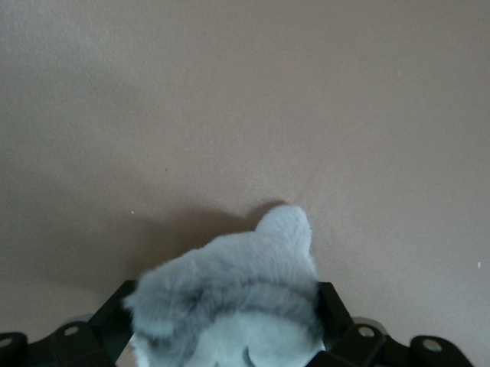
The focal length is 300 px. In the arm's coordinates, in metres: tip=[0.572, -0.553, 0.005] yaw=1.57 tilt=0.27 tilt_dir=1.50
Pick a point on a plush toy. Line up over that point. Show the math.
Plush toy: pixel (232, 303)
Spot straight below the gripper: (228, 298)
Error right in the picture ≈ -0.005 m
Error up in the picture ≈ 0.016 m
Picture right, in the arm's axes = (cos(yaw), sin(yaw)) = (cos(1.57), sin(1.57)) = (0.001, 1.000)
Picture up, in the arm's axes = (-sin(yaw), cos(yaw)) = (-1.000, 0.001)
Move = error right × picture right + error up × picture up = -0.005 × (0.001, 1.000) + 0.016 × (-1.000, 0.001) = (-0.016, -0.005) m
Goal = tip + move = (0.572, -0.553) + (-0.016, -0.005) = (0.556, -0.558) m
Length of the move = √((-0.016)² + (-0.005)²) = 0.017 m
Lined up before moving (within 0.02 m)? 0.017 < 0.02, so yes
